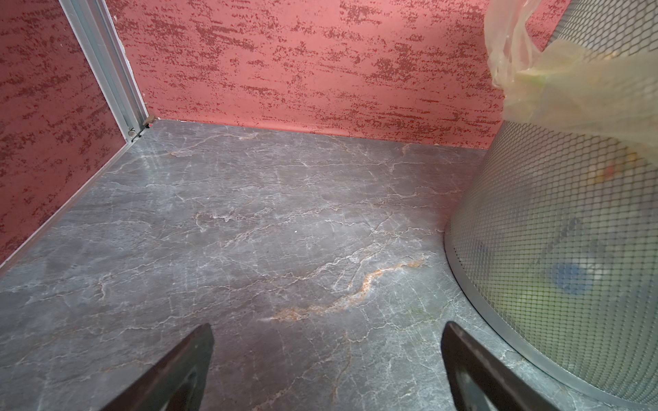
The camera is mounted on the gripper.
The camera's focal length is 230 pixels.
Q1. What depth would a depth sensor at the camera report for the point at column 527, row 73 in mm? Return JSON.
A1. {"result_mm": 142}

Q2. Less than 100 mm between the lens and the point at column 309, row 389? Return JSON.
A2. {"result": false}

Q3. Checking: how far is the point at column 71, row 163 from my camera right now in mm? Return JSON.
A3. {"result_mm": 310}

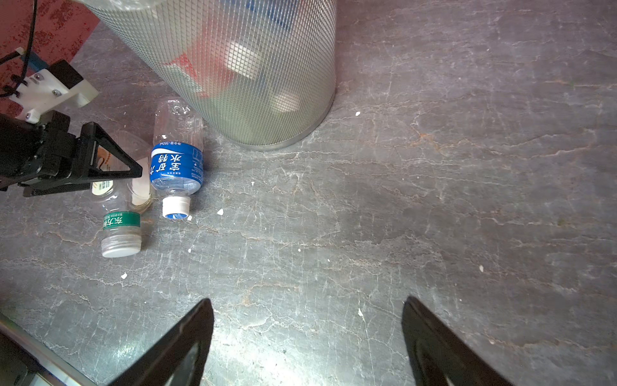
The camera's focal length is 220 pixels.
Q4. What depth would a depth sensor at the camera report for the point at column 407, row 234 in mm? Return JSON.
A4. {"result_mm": 260}

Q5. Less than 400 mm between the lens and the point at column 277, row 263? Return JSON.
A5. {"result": true}

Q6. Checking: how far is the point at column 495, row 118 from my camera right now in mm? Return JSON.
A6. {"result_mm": 285}

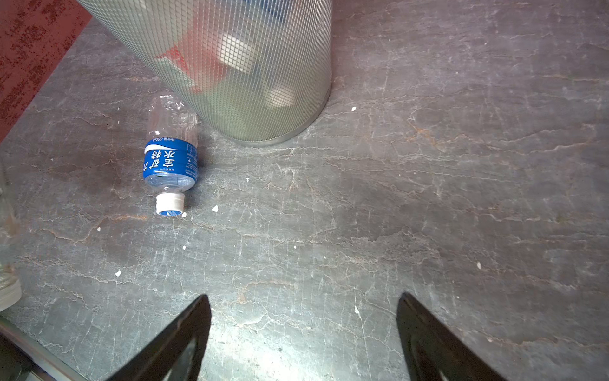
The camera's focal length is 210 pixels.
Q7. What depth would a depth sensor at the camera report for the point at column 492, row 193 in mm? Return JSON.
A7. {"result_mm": 250}

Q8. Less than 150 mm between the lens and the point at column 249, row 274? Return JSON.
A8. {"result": false}

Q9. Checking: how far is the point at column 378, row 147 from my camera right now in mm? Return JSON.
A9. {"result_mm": 290}

